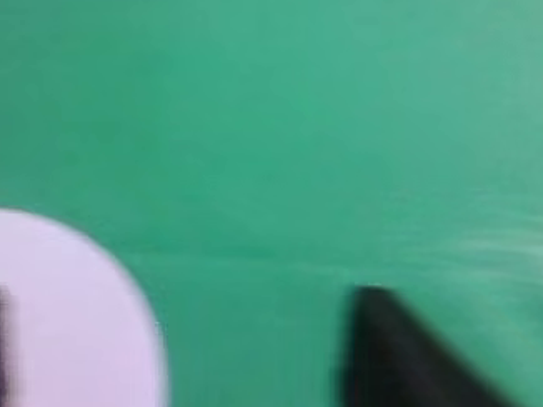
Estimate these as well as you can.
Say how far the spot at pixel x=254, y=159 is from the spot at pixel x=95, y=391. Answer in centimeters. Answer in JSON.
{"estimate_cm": 9}
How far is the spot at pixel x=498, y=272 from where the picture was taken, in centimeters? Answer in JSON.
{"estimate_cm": 30}
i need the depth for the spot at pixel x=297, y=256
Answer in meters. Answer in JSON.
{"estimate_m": 0.27}
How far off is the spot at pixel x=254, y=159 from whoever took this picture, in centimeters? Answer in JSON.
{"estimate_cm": 27}
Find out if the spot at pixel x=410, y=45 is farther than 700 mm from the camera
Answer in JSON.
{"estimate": false}
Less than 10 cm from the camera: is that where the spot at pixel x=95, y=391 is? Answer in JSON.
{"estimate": false}
